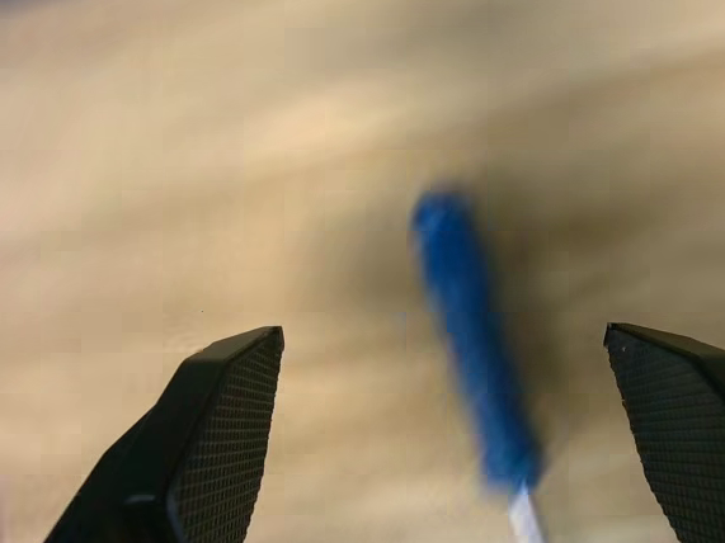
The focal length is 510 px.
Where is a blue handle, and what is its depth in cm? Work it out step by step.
Pixel: (466, 327)
Opposite edges: (449, 351), (504, 335)
Apparent size = √((504 − 449)² + (351 − 335)²) = 57 px
Actual size ≈ 1.7 cm
Distance from the camera = focal length × actual size ÷ apparent size = 510 × 1.7 ÷ 57 = 15.2 cm
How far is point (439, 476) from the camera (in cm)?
14.9
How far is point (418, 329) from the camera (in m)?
0.157
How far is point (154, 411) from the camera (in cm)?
6.6
